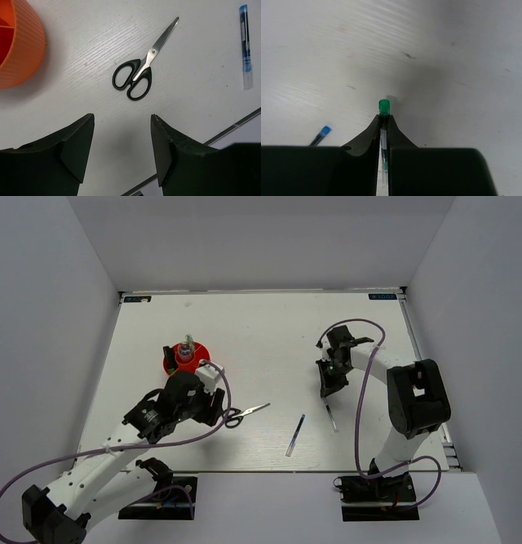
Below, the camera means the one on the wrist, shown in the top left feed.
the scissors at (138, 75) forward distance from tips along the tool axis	0.12 meters
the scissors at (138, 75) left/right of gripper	Right
